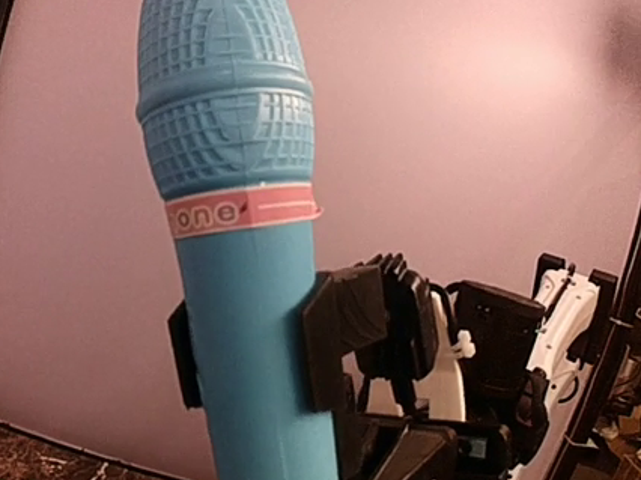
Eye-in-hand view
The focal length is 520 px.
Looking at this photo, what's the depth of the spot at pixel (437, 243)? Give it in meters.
about 0.694 m
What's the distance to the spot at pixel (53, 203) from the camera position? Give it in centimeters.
about 65.9 cm
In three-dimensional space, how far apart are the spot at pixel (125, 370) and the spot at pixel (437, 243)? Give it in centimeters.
about 47.6 cm
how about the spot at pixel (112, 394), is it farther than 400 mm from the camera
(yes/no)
yes
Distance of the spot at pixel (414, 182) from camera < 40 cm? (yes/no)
no
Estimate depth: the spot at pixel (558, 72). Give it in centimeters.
about 67.0 cm
